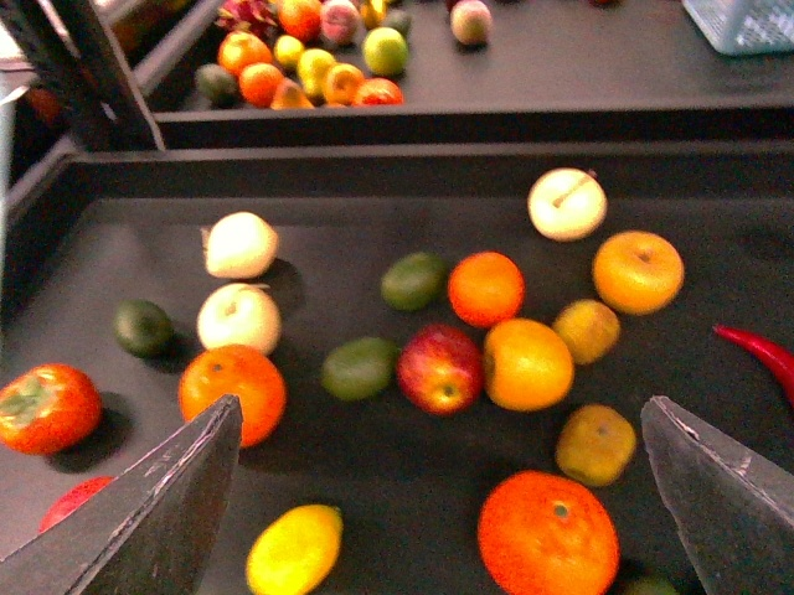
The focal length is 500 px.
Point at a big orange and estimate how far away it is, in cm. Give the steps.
Location: (546, 537)
Endpoints: (478, 533), (615, 533)
Size in the image = 615 - 478 = 137 px
Physical size ~ 9.7 cm
Depth = focal length * physical size / size in the image = 500 * 9.7 / 137 = 35.4 cm
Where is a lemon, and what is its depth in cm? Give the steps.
Location: (294, 548)
Endpoints: (251, 549), (340, 549)
Size in the image = 340 - 251 = 89 px
Physical size ~ 7.0 cm
Depth = focal length * physical size / size in the image = 500 * 7.0 / 89 = 39.3 cm
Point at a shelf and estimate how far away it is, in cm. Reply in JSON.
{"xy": [397, 476], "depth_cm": 45.0}
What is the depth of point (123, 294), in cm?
64.1
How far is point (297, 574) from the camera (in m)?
0.367
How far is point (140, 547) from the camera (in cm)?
6.7
